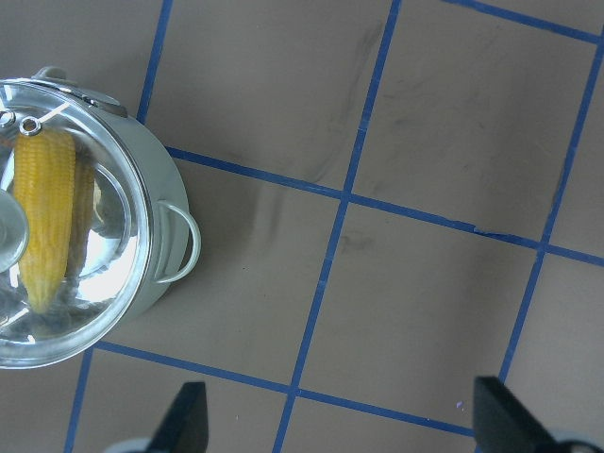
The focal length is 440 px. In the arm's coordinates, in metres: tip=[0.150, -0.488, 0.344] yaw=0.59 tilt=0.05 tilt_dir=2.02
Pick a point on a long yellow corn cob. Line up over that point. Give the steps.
Long yellow corn cob: pixel (44, 156)
Going straight down, the gripper lands at: (313, 263)
Gap right in the picture: about -0.248 m
Gap up in the picture: about 0.115 m
Picture right, in the arm's axes = (cos(yaw), sin(yaw)) = (cos(0.59), sin(0.59)) = (0.831, 0.556)
Picture up, in the arm's axes = (-sin(yaw), cos(yaw)) = (-0.556, 0.831)
Move = gap right * picture right + gap up * picture up = -0.248 * (0.831, 0.556) + 0.115 * (-0.556, 0.831) = (-0.270, -0.042) m
New position = tip + move = (0.150, -0.488) + (-0.270, -0.042) = (-0.120, -0.530) m
Distance to move = sqrt((-0.270)^2 + (-0.042)^2) = 0.273 m
Lined up before the move (within 0.02 m)? 0.273 >= 0.02, so no
